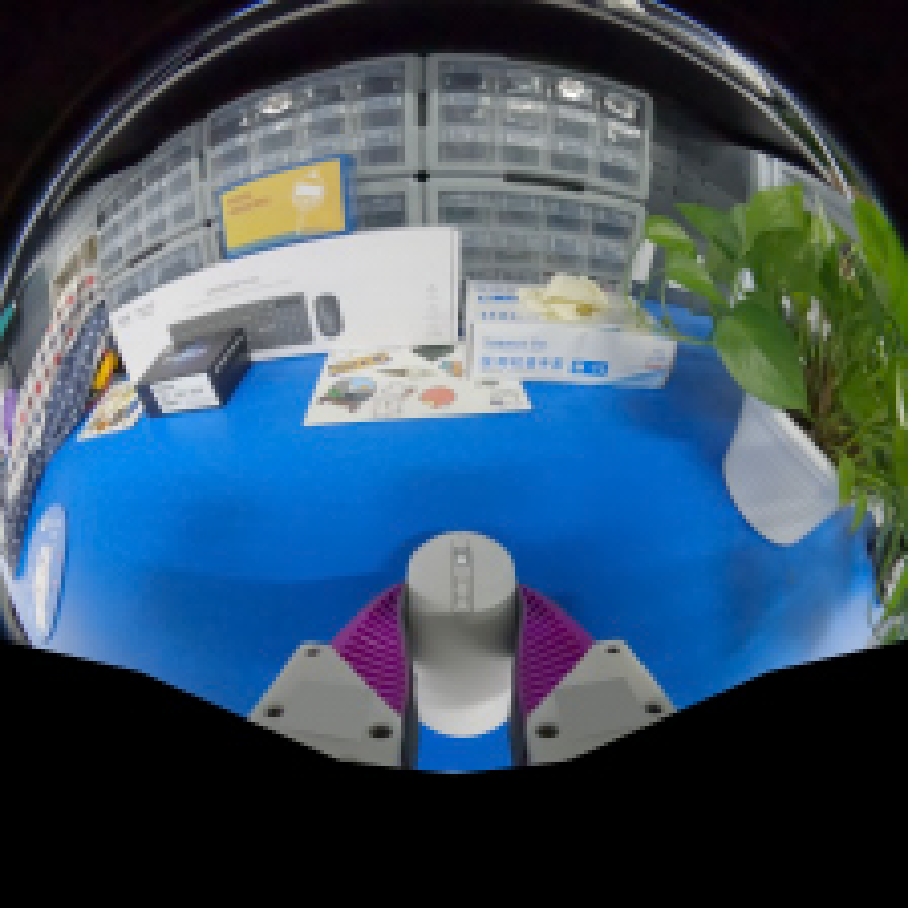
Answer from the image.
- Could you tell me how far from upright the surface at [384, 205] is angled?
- approx. 1 degree
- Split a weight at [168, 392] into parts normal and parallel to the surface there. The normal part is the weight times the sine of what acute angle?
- approx. 3 degrees
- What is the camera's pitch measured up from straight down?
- approx. 44 degrees
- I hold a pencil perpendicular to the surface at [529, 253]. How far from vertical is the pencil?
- approx. 88 degrees
